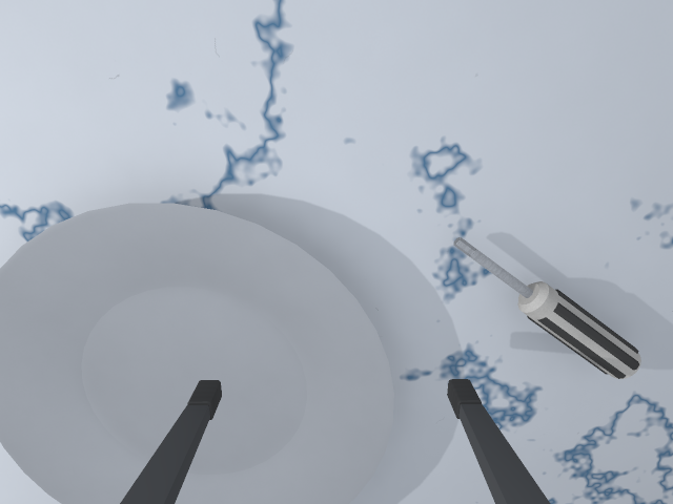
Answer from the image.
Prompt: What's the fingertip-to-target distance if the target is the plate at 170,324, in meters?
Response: From the end effector fingertips to the plate it is 0.112 metres.

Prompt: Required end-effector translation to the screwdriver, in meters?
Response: The arm brings its fingertips to the screwdriver by translating the gripper 0.117 metres right, 0.010 metres up and 0.040 metres forward.

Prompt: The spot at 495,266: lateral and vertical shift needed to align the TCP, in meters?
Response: To center the spot at 495,266 on the tool axis, the gripper moves 0.081 metres right and 0.037 metres up.

